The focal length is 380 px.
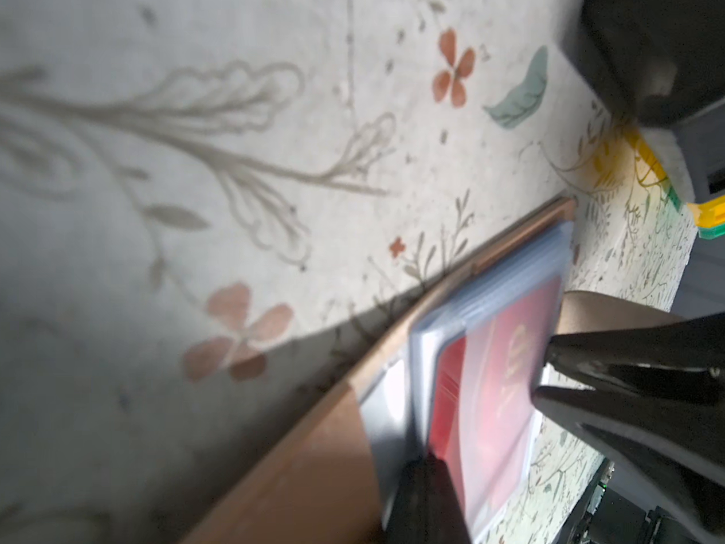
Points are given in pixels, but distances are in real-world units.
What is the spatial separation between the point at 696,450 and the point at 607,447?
0.107ft

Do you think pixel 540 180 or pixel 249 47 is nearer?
pixel 249 47

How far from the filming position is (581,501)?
1.419 feet

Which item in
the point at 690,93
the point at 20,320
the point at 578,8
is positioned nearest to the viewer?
the point at 20,320

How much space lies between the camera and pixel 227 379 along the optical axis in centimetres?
5.7

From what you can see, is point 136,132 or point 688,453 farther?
point 688,453

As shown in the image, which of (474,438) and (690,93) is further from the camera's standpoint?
(474,438)

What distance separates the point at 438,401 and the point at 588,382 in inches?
3.00

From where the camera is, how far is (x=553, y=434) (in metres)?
0.22

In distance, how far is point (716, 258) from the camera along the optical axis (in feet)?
1.82

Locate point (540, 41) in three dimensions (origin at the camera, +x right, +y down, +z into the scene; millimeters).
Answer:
(41, -50, 82)

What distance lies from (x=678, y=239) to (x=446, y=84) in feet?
1.52

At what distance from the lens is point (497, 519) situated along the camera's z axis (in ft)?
0.60

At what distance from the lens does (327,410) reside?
6.8cm

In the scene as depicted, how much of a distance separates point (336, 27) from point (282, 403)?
0.05 meters

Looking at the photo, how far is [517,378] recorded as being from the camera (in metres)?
0.11

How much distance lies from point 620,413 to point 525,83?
0.08 metres

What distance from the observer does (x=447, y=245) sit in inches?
3.25

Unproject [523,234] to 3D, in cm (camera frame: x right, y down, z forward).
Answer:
(4.5, -1.0, 10.2)

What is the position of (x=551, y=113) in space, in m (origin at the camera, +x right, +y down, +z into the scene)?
(0.051, -0.040, 0.096)

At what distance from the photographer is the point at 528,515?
233mm

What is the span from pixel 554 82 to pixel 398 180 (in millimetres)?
60

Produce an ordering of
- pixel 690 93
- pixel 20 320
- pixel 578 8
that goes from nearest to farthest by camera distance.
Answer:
pixel 20 320
pixel 690 93
pixel 578 8
